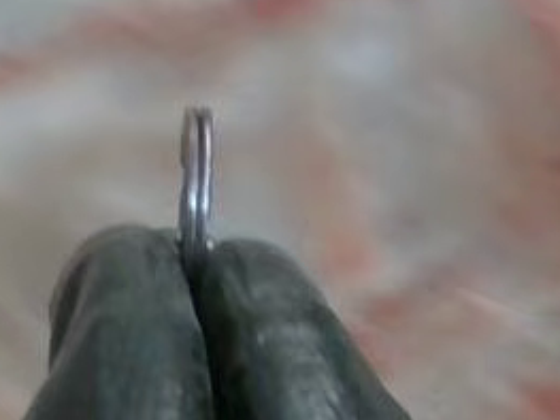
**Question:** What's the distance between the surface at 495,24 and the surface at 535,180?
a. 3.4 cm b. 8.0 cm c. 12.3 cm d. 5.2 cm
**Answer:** b. 8.0 cm

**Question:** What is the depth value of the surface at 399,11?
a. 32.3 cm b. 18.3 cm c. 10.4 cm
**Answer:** a. 32.3 cm

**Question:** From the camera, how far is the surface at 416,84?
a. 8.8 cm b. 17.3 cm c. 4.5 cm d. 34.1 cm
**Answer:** d. 34.1 cm

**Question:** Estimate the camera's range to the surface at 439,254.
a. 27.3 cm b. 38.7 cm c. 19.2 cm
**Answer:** b. 38.7 cm

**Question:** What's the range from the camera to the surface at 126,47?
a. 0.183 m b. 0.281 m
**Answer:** b. 0.281 m

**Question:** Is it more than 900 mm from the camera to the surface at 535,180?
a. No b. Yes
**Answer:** a. No

